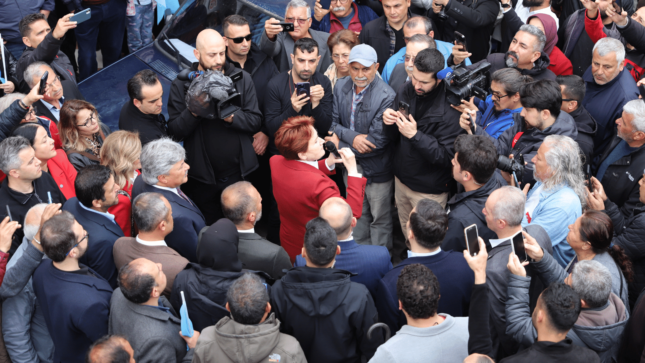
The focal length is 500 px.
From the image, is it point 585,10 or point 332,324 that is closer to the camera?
point 332,324

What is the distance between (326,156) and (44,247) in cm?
318

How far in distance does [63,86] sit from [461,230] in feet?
13.5

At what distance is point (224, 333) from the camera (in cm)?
255

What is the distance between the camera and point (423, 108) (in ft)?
14.6

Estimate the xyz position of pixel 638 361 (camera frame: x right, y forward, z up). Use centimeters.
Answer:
(180, 286, -102)

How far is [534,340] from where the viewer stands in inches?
110

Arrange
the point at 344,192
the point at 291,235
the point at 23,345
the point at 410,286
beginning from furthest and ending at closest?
the point at 344,192 → the point at 291,235 → the point at 23,345 → the point at 410,286

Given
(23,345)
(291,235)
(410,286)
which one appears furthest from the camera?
(291,235)

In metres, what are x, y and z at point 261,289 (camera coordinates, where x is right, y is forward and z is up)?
(-0.32, 2.63, -0.57)

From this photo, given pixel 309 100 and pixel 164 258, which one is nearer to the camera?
pixel 164 258

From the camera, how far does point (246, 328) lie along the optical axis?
2.55m

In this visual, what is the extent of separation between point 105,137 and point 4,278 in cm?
183

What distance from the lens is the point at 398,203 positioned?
4.94m

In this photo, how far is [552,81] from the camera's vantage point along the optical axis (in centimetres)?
407

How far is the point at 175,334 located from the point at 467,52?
3.83m

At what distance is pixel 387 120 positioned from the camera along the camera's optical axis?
4.38m

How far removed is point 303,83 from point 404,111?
0.98 meters

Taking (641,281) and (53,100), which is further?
(53,100)

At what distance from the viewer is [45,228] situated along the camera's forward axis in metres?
2.94

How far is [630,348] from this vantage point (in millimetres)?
2852

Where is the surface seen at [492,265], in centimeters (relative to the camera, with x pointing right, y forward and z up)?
(105, 309, -52)

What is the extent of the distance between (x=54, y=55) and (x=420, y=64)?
11.9 feet
